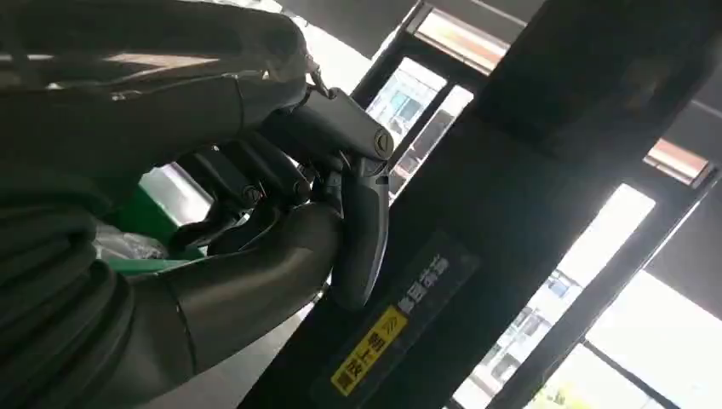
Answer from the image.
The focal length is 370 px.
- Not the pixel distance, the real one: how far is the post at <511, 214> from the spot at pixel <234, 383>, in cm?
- Roughly 45.0 centimetres.
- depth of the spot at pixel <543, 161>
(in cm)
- 38.0 centimetres.
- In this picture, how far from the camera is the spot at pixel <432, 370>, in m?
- The camera is 0.374 metres from the spot at pixel <432, 370>.
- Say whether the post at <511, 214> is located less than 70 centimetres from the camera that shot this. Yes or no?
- Yes.
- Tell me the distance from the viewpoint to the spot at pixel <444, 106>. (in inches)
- Depth: 64.0 inches.
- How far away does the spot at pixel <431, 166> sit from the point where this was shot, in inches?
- Somewhere near 16.0 inches.
